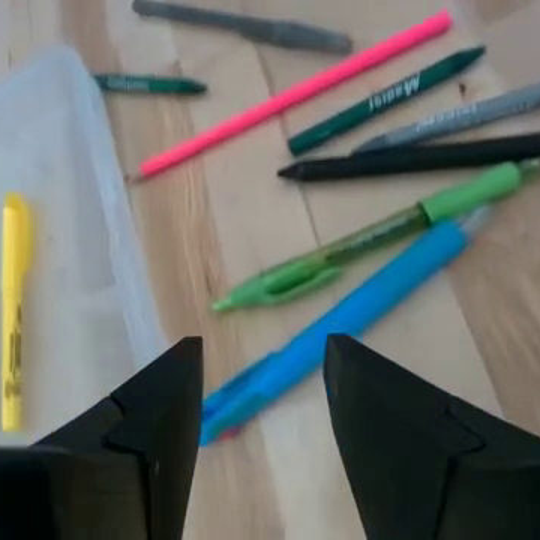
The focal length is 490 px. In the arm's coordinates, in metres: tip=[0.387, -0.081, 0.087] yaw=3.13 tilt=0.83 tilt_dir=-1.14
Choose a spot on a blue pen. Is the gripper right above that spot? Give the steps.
Blue pen: at (237, 402)
Going straight down, the gripper lands at: (350, 406)
Offset right in the picture ≈ -0.042 m
Offset up in the picture ≈ 0.003 m
Picture right, in the arm's axes = (cos(yaw), sin(yaw)) = (cos(3.13), sin(3.13)) = (-1.000, 0.012)
Picture up, in the arm's axes = (-sin(yaw), cos(yaw)) = (-0.012, -1.000)
Move = offset right × picture right + offset up × picture up = -0.042 × (-1.000, 0.012) + 0.003 × (-0.012, -1.000) = (0.042, -0.004) m
Goal = tip + move = (0.387, -0.081) + (0.042, -0.004) = (0.429, -0.085) m
Distance to move = √(0.042² + (-0.004)²) = 0.042 m
Lined up (within 0.02 m)? 0.042 ≥ 0.02, so no
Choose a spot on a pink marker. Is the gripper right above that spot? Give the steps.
Pink marker: at (434, 27)
Going straight down, the gripper lands at: (350, 406)
Offset right in the picture ≈ 0.055 m
Offset up in the picture ≈ 0.157 m
Picture right, in the arm's axes = (cos(yaw), sin(yaw)) = (cos(3.13), sin(3.13)) = (-1.000, 0.012)
Picture up, in the arm's axes = (-sin(yaw), cos(yaw)) = (-0.012, -1.000)
Move = offset right × picture right + offset up × picture up = 0.055 × (-1.000, 0.012) + 0.157 × (-0.012, -1.000) = (-0.057, -0.156) m
Goal = tip + move = (0.387, -0.081) + (-0.057, -0.156) = (0.330, -0.237) m
Distance to move = √((-0.057)² + (-0.156)²) = 0.166 m
Lined up (within 0.02 m)? 0.166 ≥ 0.02, so no
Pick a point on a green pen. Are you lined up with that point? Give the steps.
Green pen: at (303, 275)
Going straight down, the gripper lands at: (350, 406)
Offset right in the picture ≈ -0.013 m
Offset up in the picture ≈ 0.053 m
Picture right, in the arm's axes = (cos(yaw), sin(yaw)) = (cos(3.13), sin(3.13)) = (-1.000, 0.012)
Picture up, in the arm's axes = (-sin(yaw), cos(yaw)) = (-0.012, -1.000)
Move = offset right × picture right + offset up × picture up = -0.013 × (-1.000, 0.012) + 0.053 × (-0.012, -1.000) = (0.012, -0.053) m
Goal = tip + move = (0.387, -0.081) + (0.012, -0.053) = (0.399, -0.134) m
Distance to move = √(0.012² + (-0.053)²) = 0.054 m
Lined up (within 0.02 m)? 0.054 ≥ 0.02, so no
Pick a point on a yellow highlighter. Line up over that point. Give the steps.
Yellow highlighter: at (17, 219)
Going straight down, the gripper lands at: (350, 406)
Offset right in the picture ≈ -0.176 m
Offset up in the picture ≈ 0.112 m
Picture right, in the arm's axes = (cos(yaw), sin(yaw)) = (cos(3.13), sin(3.13)) = (-1.000, 0.012)
Picture up, in the arm's axes = (-sin(yaw), cos(yaw)) = (-0.012, -1.000)
Move = offset right × picture right + offset up × picture up = -0.176 × (-1.000, 0.012) + 0.112 × (-0.012, -1.000) = (0.175, -0.114) m
Goal = tip + move = (0.387, -0.081) + (0.175, -0.114) = (0.562, -0.195) m
Distance to move = √(0.175² + (-0.114)²) = 0.209 m
Lined up already (within 0.02 m)? 0.209 ≥ 0.02, so no
